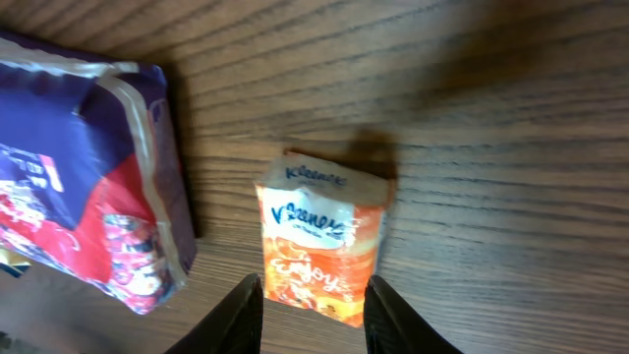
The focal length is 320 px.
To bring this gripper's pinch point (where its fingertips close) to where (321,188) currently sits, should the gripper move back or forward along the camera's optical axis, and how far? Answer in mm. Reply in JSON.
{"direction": "forward", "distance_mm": 25}

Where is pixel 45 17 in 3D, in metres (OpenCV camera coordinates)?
(-0.135, -0.081, 0.161)

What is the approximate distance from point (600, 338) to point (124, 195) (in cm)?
20.8

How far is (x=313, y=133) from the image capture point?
5.37 inches

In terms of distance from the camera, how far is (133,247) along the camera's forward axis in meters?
0.143

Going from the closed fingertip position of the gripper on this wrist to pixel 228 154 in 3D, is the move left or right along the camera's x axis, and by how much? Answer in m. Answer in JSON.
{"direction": "left", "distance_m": 0.042}

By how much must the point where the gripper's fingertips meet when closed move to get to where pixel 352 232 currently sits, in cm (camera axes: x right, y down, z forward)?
(1.5, -1.4, 2.4)

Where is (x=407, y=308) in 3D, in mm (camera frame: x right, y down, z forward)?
(22, 30, 71)

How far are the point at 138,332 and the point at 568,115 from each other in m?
0.427

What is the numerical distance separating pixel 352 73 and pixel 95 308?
41.6cm

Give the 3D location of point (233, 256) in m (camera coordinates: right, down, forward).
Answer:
(-0.051, 0.052, 0.207)

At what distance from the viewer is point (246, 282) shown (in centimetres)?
8.6

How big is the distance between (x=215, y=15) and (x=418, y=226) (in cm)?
12.2

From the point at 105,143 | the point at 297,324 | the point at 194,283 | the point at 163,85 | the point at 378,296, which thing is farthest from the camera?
the point at 194,283

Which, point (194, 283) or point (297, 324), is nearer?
point (297, 324)

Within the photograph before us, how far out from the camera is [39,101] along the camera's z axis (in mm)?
110

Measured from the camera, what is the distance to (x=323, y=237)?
12.3cm

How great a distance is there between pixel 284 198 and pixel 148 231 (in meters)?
0.071

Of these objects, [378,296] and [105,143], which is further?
[105,143]

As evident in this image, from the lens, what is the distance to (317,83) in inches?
4.88

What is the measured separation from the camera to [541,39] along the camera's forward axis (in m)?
0.091

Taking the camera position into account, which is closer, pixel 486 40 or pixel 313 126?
pixel 486 40

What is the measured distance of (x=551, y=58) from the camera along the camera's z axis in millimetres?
93

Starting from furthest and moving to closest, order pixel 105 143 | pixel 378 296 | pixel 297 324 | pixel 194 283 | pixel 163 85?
pixel 194 283 → pixel 297 324 → pixel 163 85 → pixel 105 143 → pixel 378 296

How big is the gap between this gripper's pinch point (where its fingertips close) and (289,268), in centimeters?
4.5

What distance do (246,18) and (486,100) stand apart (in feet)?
0.301

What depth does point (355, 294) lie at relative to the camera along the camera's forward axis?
13.5 cm
